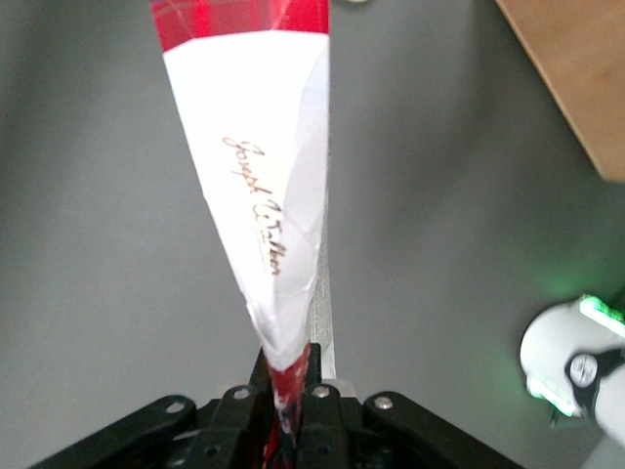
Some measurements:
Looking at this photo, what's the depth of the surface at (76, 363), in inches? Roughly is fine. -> Maybe 23 inches.
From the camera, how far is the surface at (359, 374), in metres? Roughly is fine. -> Looks like 0.63 metres.
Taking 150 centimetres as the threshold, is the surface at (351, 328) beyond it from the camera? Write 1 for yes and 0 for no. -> 0
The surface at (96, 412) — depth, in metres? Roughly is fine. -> Looks like 0.60 metres.
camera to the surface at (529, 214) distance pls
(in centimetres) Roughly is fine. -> Approximately 59 centimetres.
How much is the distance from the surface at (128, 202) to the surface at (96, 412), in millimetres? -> Looks like 349 millimetres.
